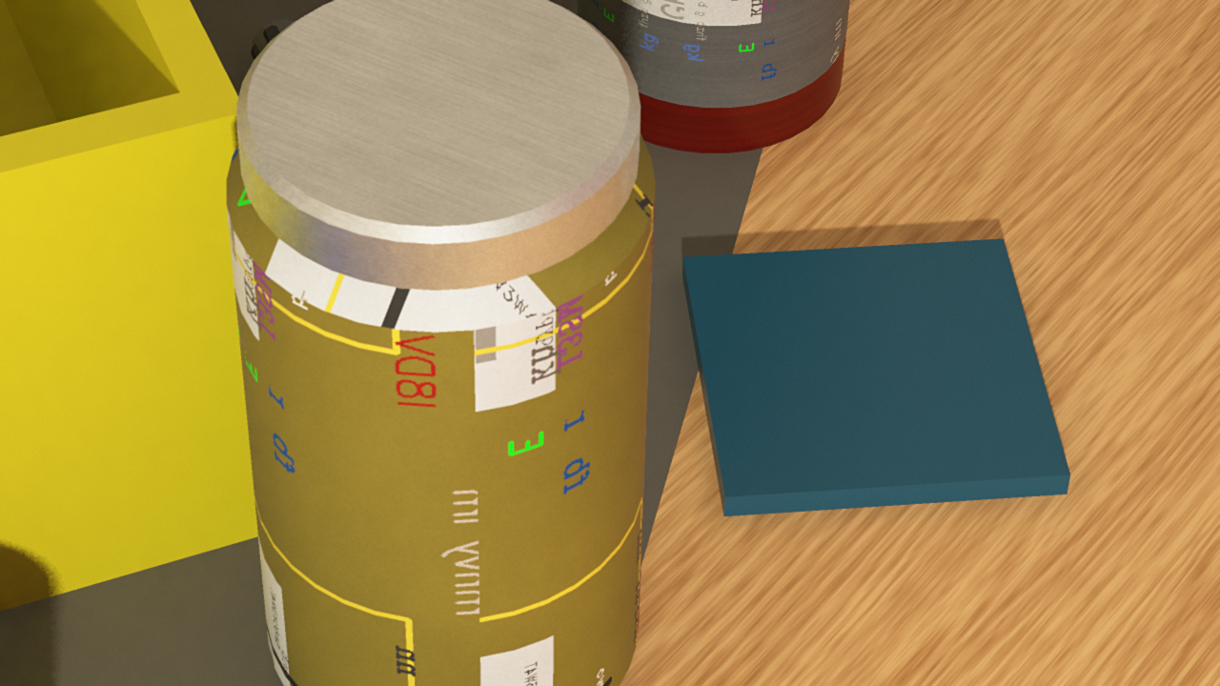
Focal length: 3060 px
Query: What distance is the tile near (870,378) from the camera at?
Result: around 698 millimetres
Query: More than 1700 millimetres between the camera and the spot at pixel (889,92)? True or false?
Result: false
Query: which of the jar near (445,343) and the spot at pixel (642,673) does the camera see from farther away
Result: the spot at pixel (642,673)
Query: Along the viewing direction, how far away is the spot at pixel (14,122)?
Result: around 761 millimetres
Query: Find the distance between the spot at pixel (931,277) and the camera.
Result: around 722 millimetres
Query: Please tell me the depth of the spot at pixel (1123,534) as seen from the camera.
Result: around 674 millimetres
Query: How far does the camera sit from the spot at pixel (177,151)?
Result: around 586 millimetres
